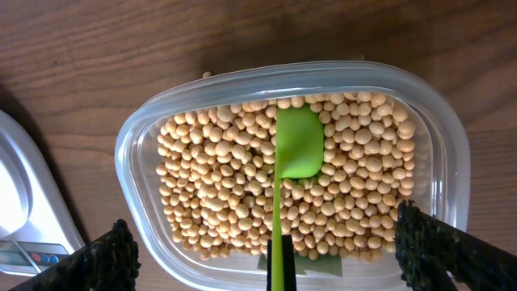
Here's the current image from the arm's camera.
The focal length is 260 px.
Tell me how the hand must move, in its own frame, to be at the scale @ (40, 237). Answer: 22.5 centimeters to the left, 12.9 centimeters down, 13.2 centimeters forward
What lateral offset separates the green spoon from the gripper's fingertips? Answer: 2.2 centimeters to the right
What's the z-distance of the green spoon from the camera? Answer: roughly 13.3 centimeters
